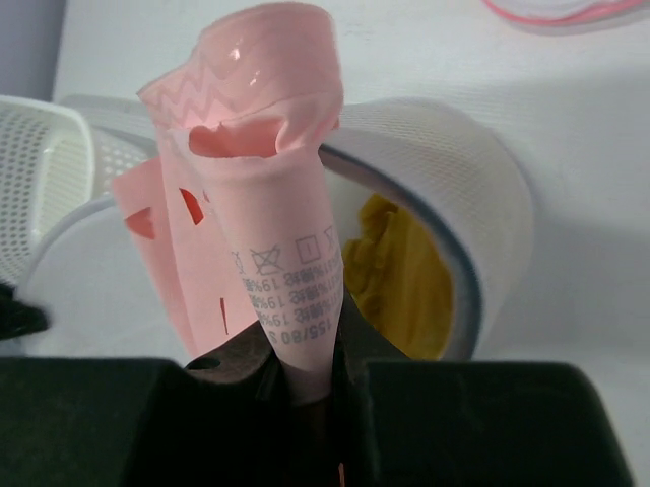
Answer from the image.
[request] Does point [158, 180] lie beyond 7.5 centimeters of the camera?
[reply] yes
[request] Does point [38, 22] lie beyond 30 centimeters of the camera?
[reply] yes
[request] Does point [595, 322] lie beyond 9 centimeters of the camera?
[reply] yes
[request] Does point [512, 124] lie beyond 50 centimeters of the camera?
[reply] no
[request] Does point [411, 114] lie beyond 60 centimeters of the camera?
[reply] no
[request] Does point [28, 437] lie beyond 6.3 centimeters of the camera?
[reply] no
